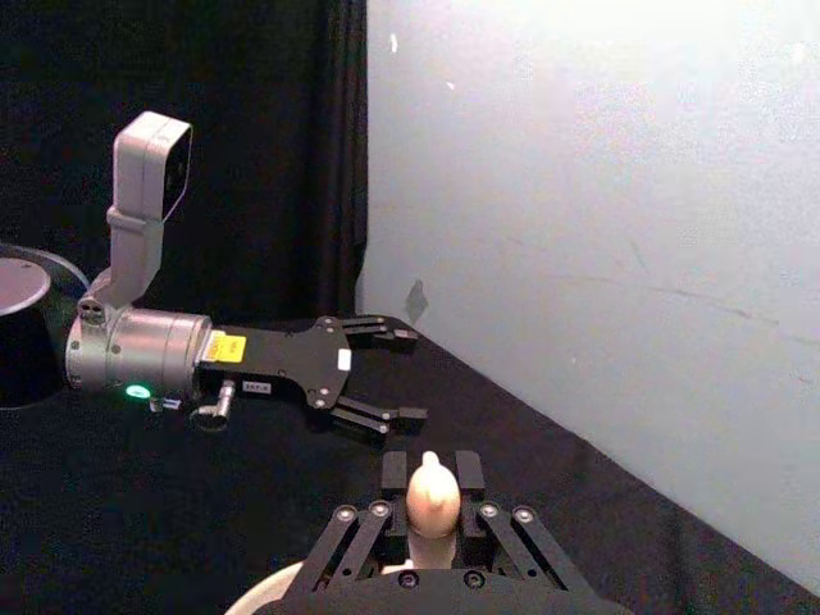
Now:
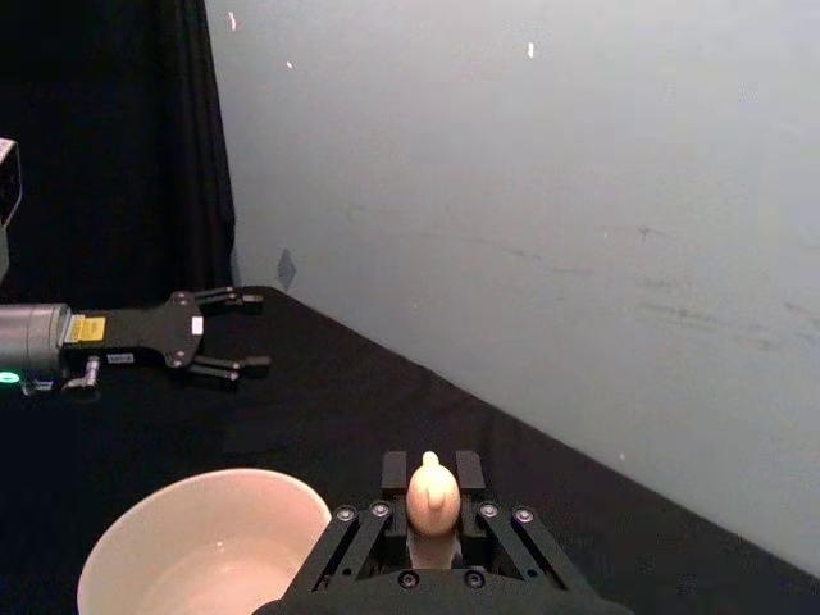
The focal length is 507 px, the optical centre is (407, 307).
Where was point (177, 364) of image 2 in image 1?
[319, 404]
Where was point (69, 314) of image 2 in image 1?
[210, 329]
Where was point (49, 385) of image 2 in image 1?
[176, 404]
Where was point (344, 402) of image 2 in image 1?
[484, 466]
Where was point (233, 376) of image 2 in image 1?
[383, 428]
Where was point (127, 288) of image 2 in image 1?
[254, 303]
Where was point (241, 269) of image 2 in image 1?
[366, 296]
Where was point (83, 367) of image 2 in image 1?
[217, 392]
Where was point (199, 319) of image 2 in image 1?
[346, 352]
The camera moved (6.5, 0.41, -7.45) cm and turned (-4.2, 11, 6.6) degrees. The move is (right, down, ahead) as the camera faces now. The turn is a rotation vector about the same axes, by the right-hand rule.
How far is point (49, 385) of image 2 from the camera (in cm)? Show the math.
Same point in image 1: (176, 404)
Lens distortion: small
With the camera's turn undone = (176, 404) rotated by (4.2, -11, -6.6) degrees = (63, 409)
Shift in y = 409 − 385 = 24 px
Pixels from centre = 409 − 307 = 102 px
Depth = (focal length × move down − pixels from centre × move ahead) ÷ shift = (507 × 0.41 − 102 × (-7.45)) ÷ 24 = (207.87 − (-759.9)) ÷ 24 = 967.77 ÷ 24 = 40.3 cm
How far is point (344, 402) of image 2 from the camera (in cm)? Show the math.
Same point in image 1: (484, 466)
Lens distortion: small
With the camera's turn undone = (484, 466) rotated by (4.2, -11, -6.6) degrees = (401, 420)
Shift in x = 401 − 344 = 57 px
Pixels from centre = 401 − 407 = -6 px
Depth = (focal length × move right − pixels from centre × move ahead) ÷ shift = (507 × 6.5 − (-6) × (-7.45)) ÷ 57 = (3295.5 − 44.7) ÷ 57 = 3250.8 ÷ 57 = 57.0 cm
